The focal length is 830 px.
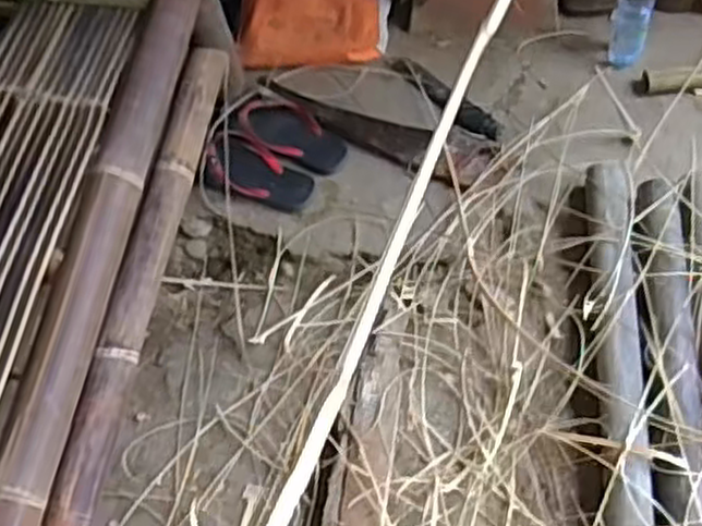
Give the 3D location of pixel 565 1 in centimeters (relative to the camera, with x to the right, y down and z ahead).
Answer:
(39.6, -48.3, 152.3)

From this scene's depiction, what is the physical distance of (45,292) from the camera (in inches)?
45.00

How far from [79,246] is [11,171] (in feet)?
0.52

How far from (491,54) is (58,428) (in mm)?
974

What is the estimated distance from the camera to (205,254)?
4.939ft

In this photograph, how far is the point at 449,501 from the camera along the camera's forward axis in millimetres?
1247

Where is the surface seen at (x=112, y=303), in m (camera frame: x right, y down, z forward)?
(-0.340, 0.060, 1.273)

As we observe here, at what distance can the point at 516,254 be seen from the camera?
137.8 cm

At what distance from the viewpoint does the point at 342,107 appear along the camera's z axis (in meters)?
1.55

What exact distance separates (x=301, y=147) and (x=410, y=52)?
11.02 inches

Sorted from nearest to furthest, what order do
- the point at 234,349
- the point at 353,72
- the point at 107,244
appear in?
the point at 107,244 < the point at 234,349 < the point at 353,72

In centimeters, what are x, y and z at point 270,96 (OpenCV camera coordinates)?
(-13.8, -29.8, 154.7)

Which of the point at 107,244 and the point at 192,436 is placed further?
the point at 192,436

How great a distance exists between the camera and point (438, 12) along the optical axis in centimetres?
153.2

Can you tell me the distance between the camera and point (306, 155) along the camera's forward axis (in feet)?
4.94

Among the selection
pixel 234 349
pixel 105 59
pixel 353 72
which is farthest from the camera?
pixel 353 72

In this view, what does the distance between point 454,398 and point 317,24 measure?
721 millimetres

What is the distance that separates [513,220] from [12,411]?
0.81m

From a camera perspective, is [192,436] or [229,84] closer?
[192,436]

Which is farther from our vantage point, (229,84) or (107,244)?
(229,84)

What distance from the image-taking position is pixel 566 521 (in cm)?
121.4

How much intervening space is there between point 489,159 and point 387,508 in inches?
24.35

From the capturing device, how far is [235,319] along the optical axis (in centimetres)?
144.3
